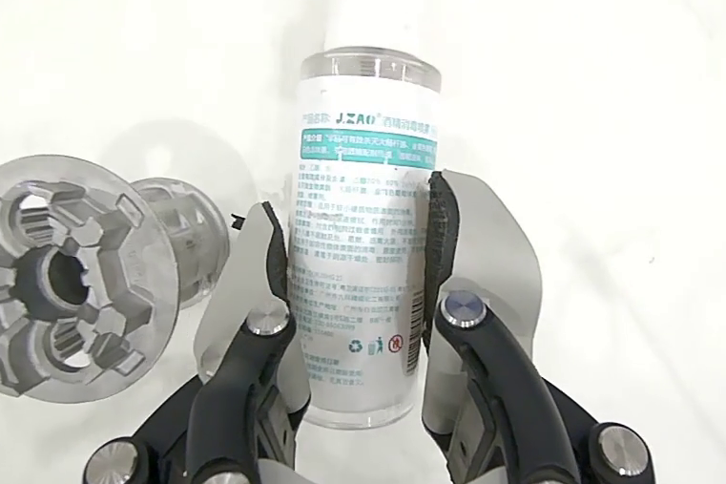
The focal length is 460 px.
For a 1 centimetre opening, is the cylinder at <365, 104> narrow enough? No
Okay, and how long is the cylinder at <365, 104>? 9.4 centimetres
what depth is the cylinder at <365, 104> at 11.4 centimetres
